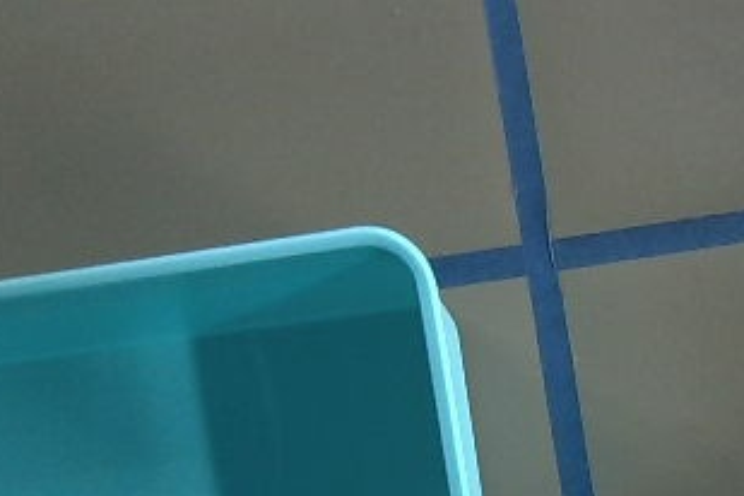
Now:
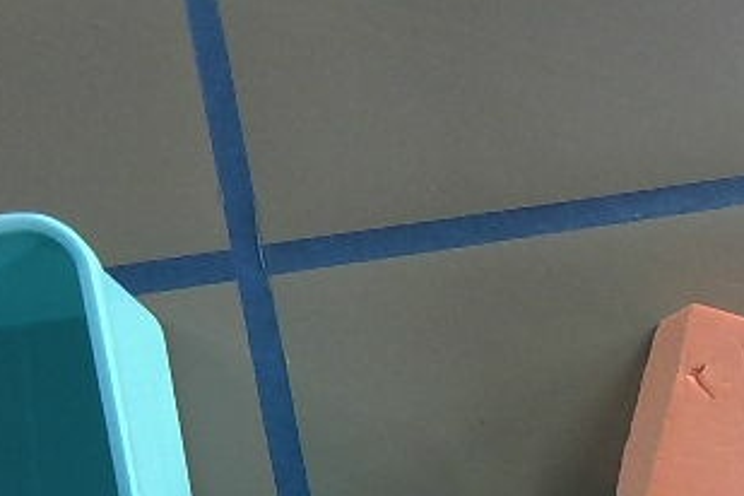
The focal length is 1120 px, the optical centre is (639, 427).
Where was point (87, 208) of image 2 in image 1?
[388, 204]
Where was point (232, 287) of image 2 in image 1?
[522, 283]
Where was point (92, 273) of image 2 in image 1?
[429, 284]
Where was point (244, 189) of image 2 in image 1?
[536, 181]
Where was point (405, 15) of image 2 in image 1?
out of view
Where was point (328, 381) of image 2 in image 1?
[615, 380]
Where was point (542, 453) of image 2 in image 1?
out of view
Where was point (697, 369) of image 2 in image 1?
out of view
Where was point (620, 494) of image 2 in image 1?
out of view
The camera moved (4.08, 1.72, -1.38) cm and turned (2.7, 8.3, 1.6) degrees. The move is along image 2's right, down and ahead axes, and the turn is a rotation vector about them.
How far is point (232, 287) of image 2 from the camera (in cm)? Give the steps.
Same point in image 1: (522, 283)
Lens distortion: small
With the camera's turn undone = (522, 283) rotated by (-2.7, -8.3, -1.6) degrees = (352, 339)
Disparity in x = 352 - 232 = 120 px
Pixels from centre = 352 - 639 = -287 px
Depth = (focal length · move right - pixels from centre · move ahead) / disparity = (1120 · 4.08 - (-287) · (-1.38)) / 120 = (4569.6 - 396.06) / 120 = 4173.54 / 120 = 34.8 cm
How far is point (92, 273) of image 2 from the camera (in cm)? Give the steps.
Same point in image 1: (429, 284)
Lens distortion: small
With the camera's turn undone = (429, 284) rotated by (-2.7, -8.3, -1.6) degrees = (253, 341)
Disparity in x = 253 - 92 = 161 px
Pixels from centre = 253 - 639 = -386 px
Depth = (focal length · move right - pixels from centre · move ahead) / disparity = (1120 · 4.08 - (-386) · (-1.38)) / 161 = (4569.6 - 532.68) / 161 = 4036.92 / 161 = 25.1 cm
